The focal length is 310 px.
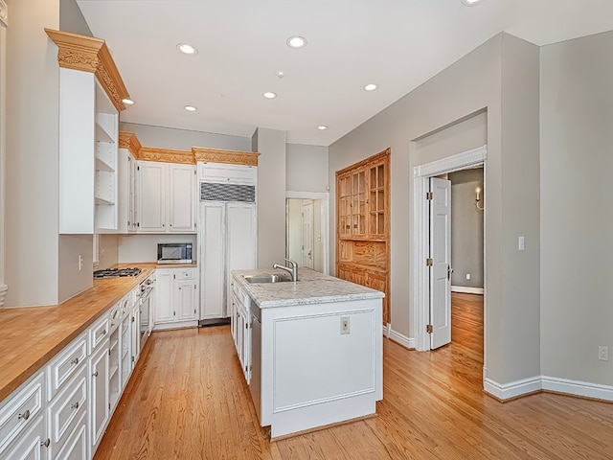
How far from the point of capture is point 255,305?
2.33 m

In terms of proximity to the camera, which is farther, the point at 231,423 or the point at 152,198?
the point at 152,198

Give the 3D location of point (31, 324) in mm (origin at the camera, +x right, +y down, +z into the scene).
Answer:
(-1431, 490, 1615)

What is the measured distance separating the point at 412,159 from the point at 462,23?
58.3 inches

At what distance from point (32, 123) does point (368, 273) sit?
157 inches

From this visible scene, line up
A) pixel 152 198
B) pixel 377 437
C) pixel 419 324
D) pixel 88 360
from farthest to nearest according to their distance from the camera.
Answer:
pixel 152 198
pixel 419 324
pixel 377 437
pixel 88 360

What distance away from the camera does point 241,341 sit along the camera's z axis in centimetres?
283

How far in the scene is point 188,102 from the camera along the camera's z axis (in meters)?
3.96

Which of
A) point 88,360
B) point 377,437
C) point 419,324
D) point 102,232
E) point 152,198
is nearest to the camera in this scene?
point 88,360

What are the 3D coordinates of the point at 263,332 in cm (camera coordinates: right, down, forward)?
(-28, 68, 207)

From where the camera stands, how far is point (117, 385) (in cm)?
237

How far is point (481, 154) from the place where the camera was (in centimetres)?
281

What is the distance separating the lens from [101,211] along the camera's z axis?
262 cm

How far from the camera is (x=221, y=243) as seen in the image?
15.4ft

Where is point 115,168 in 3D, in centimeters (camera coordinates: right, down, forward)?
(-161, -52, 261)

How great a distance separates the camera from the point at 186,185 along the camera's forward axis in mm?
4727

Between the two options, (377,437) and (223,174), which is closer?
(377,437)

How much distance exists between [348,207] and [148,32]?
3590 mm

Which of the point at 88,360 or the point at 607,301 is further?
the point at 607,301

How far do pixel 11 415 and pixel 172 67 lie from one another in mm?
3089

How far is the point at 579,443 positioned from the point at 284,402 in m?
1.93

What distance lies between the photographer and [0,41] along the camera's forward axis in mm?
1850

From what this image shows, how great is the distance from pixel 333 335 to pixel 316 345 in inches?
5.6
